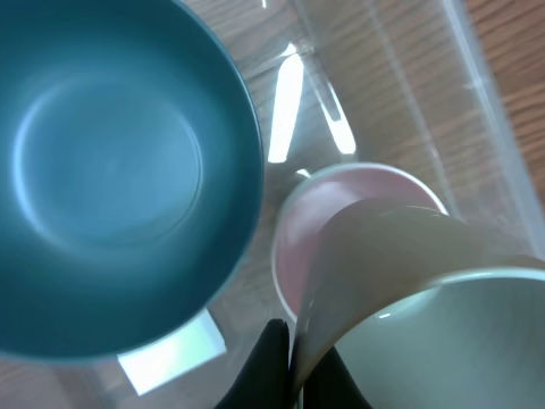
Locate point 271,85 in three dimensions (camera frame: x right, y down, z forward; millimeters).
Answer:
(0, -79, 248)

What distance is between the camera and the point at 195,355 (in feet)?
0.87

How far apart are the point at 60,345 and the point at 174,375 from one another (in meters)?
0.11

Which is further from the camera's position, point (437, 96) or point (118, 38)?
point (437, 96)

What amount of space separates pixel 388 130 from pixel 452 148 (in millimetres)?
48

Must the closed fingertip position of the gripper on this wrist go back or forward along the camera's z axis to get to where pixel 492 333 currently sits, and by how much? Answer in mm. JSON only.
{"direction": "forward", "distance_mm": 21}

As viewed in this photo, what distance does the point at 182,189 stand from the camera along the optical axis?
22.4 centimetres

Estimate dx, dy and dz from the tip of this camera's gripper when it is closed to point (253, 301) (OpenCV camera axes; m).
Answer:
(-0.019, 0.035, 0.167)

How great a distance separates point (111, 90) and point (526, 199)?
28.6cm

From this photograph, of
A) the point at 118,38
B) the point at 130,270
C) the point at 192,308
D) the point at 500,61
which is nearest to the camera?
the point at 192,308

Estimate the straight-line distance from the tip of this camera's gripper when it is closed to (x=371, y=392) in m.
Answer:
0.06

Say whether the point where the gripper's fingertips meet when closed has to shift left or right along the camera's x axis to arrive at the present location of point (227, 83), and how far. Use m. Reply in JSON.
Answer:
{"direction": "left", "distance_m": 0.026}

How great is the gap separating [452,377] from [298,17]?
224 millimetres

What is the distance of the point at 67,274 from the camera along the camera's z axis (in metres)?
0.21

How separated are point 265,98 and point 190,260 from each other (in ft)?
0.39

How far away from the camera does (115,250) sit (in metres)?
0.22

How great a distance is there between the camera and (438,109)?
249 mm

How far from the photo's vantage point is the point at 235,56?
246 mm

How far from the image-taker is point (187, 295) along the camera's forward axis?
18.2 centimetres

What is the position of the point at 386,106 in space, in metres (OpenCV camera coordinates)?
(0.079, -0.068, 0.249)

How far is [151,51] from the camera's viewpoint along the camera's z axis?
7.85 inches

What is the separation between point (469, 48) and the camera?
0.24 metres

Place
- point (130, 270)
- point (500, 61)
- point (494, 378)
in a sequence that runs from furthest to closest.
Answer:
point (500, 61)
point (130, 270)
point (494, 378)

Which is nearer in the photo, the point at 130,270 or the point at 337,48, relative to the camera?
the point at 130,270

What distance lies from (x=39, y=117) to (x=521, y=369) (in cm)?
25.0

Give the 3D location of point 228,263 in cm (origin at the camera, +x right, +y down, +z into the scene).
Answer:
(-2.0, 2.7, 17.3)

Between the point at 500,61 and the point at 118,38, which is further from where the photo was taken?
the point at 500,61
